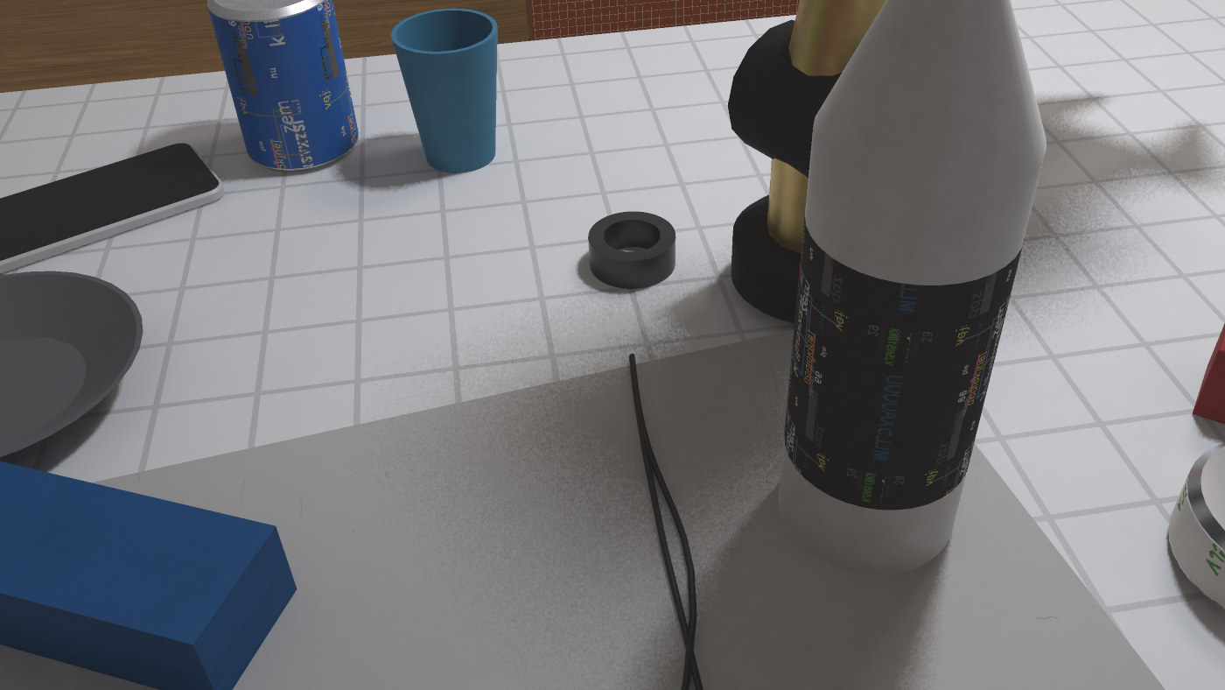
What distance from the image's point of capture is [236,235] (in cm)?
68.1

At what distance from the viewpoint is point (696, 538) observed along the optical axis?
486mm

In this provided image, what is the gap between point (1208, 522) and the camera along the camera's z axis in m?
0.444

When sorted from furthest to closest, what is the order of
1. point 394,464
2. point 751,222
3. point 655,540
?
1. point 751,222
2. point 394,464
3. point 655,540

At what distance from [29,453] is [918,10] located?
0.451 m

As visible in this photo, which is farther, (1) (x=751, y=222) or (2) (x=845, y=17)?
(1) (x=751, y=222)

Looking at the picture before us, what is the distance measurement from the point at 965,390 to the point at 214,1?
1.665 ft

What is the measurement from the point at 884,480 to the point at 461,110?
0.383 m

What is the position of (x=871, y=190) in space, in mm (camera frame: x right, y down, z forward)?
(82, -49, 357)

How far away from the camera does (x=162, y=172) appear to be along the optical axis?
28.53 inches

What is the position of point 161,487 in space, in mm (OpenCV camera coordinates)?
(-208, 66, 519)

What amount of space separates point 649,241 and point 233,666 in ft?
1.086

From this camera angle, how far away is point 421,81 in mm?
682

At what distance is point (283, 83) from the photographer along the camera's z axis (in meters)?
0.691

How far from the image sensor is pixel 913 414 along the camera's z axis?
0.409m

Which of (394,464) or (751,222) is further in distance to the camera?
(751,222)

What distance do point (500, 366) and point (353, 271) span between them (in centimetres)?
12.6

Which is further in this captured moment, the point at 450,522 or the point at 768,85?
the point at 768,85

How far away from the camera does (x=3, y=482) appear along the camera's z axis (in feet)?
1.538

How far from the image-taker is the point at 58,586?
42.6 cm

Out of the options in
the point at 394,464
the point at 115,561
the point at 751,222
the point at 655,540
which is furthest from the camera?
the point at 751,222

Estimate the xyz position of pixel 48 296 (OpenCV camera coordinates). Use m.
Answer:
(-0.307, -0.026, 0.612)

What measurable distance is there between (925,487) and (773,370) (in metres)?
0.144
